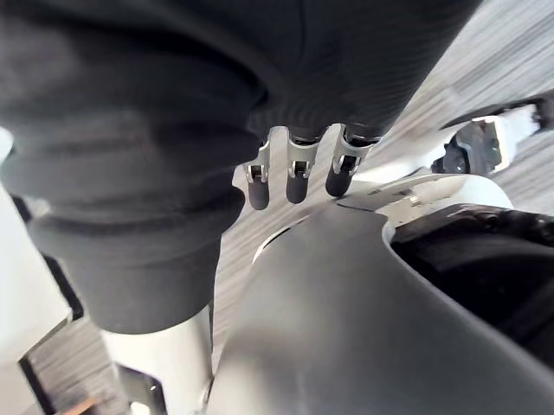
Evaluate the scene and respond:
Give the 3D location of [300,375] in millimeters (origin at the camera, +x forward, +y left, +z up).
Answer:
(81, -10, -49)

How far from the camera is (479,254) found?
0.106 m

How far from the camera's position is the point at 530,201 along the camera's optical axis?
41.3 cm

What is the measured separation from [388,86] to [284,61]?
36mm

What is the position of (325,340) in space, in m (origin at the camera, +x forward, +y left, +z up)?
(0.084, -0.018, -0.039)

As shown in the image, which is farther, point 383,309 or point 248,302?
point 248,302

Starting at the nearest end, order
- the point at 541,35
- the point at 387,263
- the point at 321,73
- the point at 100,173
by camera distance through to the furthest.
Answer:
the point at 100,173
the point at 321,73
the point at 387,263
the point at 541,35

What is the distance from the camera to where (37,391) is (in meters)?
1.021

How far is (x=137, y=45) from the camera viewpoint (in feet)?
0.145

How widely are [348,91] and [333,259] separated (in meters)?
0.069

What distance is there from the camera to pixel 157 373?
0.258 feet

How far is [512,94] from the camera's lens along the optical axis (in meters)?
0.405

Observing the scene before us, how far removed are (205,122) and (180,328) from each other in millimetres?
56

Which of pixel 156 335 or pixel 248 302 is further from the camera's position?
pixel 248 302

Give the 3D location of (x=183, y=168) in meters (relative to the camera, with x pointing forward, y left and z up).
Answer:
(0.054, 0.018, 0.010)

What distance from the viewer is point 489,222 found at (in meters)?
0.120

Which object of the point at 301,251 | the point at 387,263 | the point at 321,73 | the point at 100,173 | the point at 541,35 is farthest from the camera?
the point at 541,35

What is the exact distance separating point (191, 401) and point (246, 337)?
28 millimetres

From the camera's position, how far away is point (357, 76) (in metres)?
0.074

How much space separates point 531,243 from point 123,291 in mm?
108

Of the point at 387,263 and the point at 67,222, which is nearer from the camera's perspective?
the point at 67,222

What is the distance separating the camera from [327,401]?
7.1 cm
